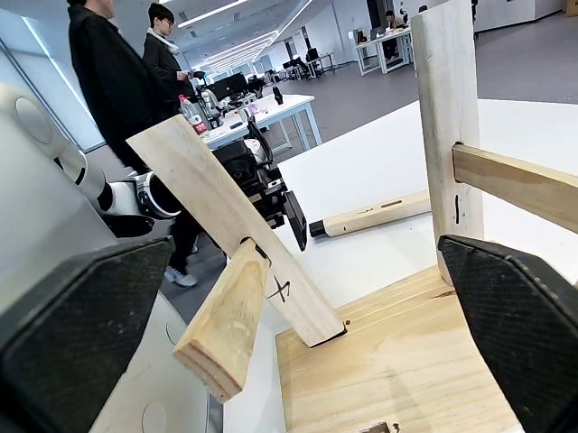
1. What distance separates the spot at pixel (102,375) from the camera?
Estimated at 0.064 metres.
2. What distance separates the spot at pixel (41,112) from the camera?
Estimated at 0.268 metres.
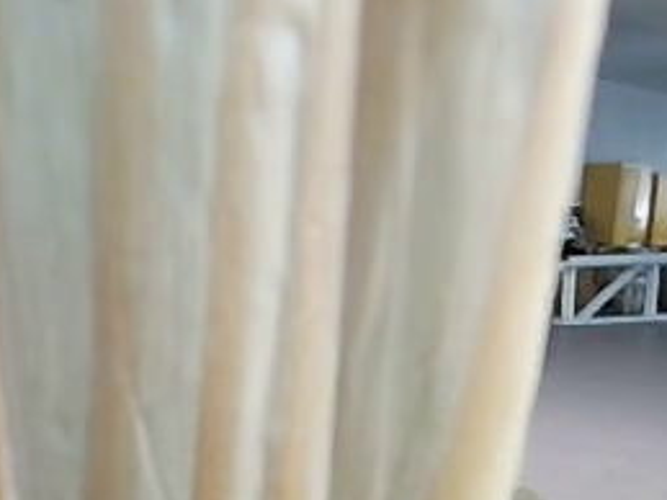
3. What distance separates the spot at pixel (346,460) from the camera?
Estimated at 0.057 metres.
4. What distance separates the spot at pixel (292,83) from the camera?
Estimated at 0.055 metres.
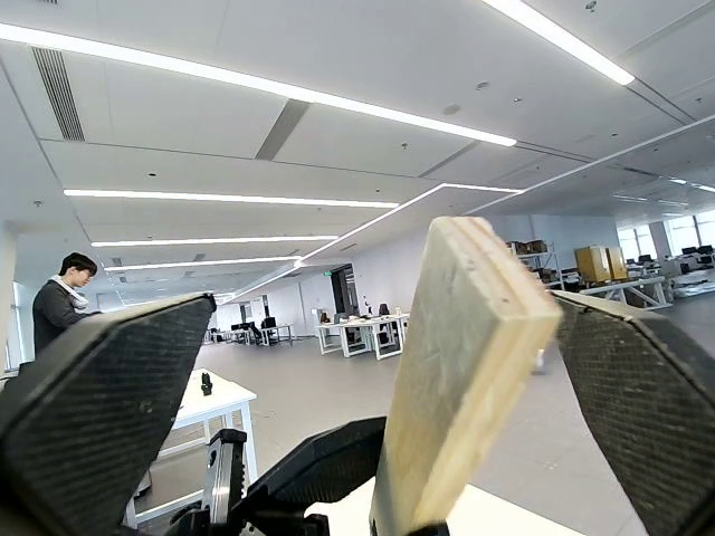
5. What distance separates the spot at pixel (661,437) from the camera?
Estimated at 0.057 metres.
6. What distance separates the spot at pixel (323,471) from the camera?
Estimated at 0.144 metres.
